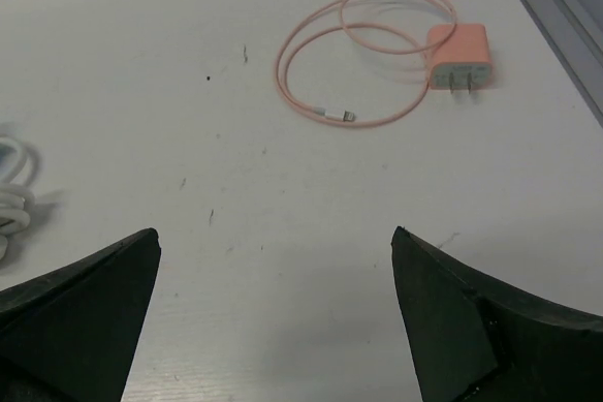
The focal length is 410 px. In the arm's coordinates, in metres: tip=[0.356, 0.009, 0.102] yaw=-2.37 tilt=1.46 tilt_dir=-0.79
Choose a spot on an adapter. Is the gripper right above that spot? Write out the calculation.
Adapter: at (461, 63)
Spot straight below the gripper: (302, 315)
Offset right in the picture: about 0.118 m
Offset up in the picture: about 0.164 m
Picture right, in the arm's axes = (cos(yaw), sin(yaw)) = (cos(-2.37), sin(-2.37)) = (-0.717, -0.697)
Picture up, in the arm's axes = (-sin(yaw), cos(yaw)) = (0.697, -0.717)
Move = offset right * picture right + offset up * picture up = 0.118 * (-0.717, -0.697) + 0.164 * (0.697, -0.717) = (0.030, -0.200) m
Goal = tip + move = (0.356, 0.009) + (0.030, -0.200) = (0.386, -0.191) m
Length of the move = sqrt(0.030^2 + (-0.200)^2) = 0.202 m
Lined up (within 0.02 m)? 0.202 >= 0.02, so no
